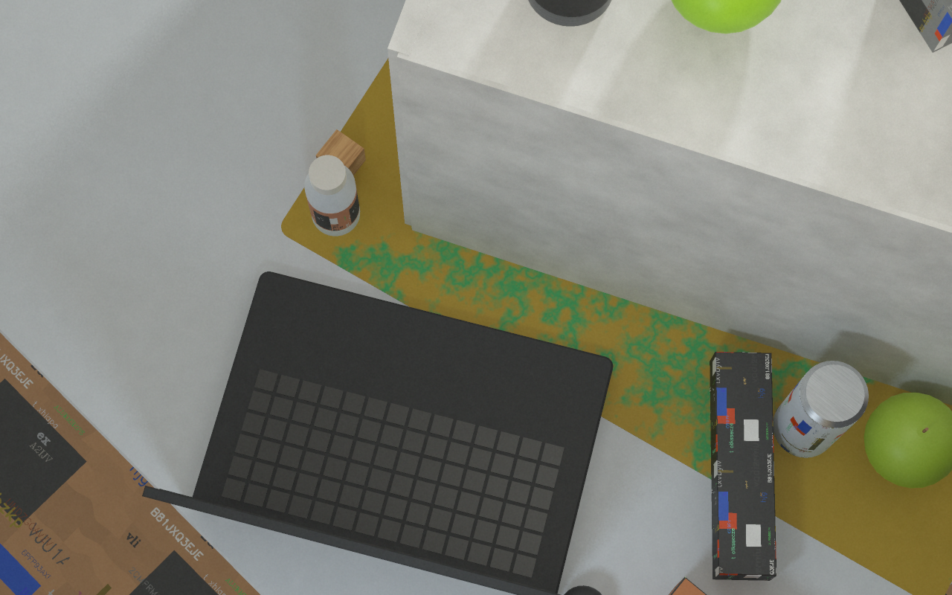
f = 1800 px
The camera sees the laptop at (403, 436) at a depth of 1.49 m.
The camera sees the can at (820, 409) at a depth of 1.38 m.
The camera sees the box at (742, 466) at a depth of 1.46 m.
